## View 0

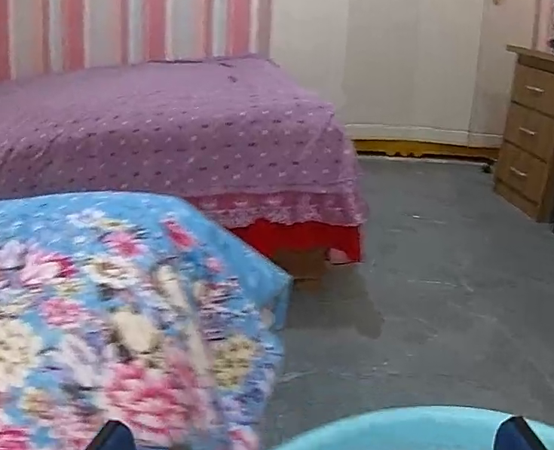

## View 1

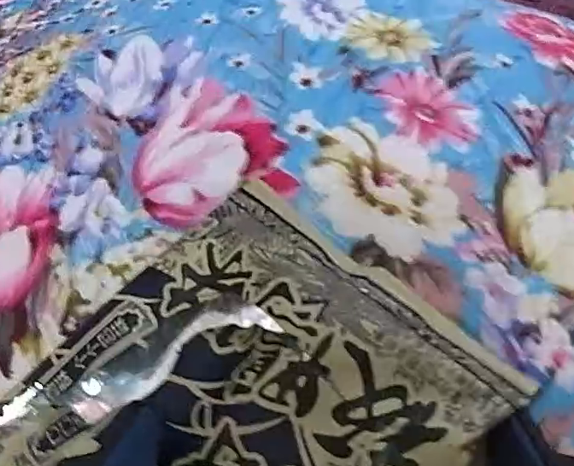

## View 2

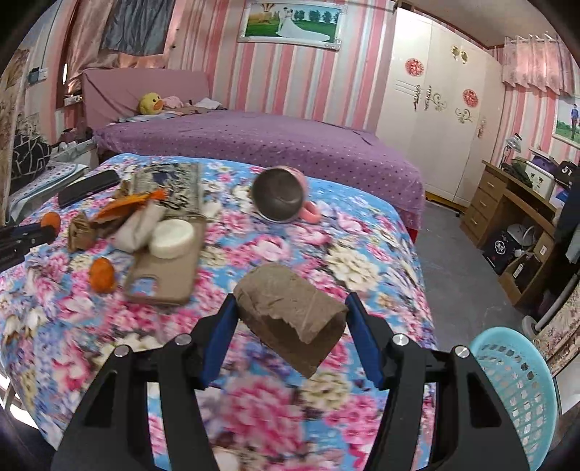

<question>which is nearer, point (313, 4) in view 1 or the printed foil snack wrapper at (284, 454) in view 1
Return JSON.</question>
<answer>{"estimate": "printed foil snack wrapper at (284, 454) in view 1"}</answer>
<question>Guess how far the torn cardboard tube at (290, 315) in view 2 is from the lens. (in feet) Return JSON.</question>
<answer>{"estimate_ft": 0.3}</answer>
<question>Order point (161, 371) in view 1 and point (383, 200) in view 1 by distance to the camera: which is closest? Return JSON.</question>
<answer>{"estimate": "point (161, 371) in view 1"}</answer>
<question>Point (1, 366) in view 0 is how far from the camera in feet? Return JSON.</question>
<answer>{"estimate_ft": 0.8}</answer>
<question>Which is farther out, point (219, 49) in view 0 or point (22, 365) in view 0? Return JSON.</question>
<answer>{"estimate": "point (219, 49) in view 0"}</answer>
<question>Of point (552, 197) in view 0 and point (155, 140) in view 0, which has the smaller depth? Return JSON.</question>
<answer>{"estimate": "point (155, 140) in view 0"}</answer>
